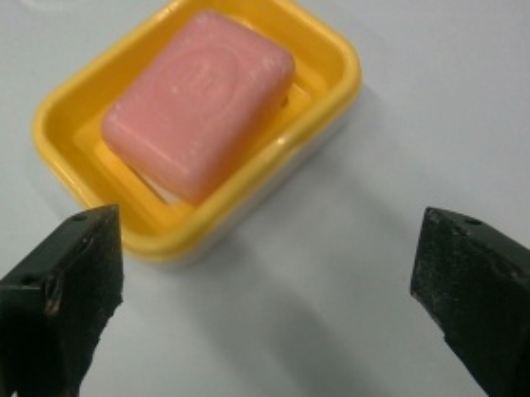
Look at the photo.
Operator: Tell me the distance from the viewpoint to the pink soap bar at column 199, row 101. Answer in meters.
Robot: Approximately 0.164 m
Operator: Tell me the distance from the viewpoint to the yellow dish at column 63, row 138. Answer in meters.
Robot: Approximately 0.186 m
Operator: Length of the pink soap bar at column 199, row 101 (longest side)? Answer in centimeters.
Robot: Approximately 7.8 cm
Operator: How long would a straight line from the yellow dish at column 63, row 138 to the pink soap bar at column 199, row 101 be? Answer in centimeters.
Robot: Approximately 6.8 cm
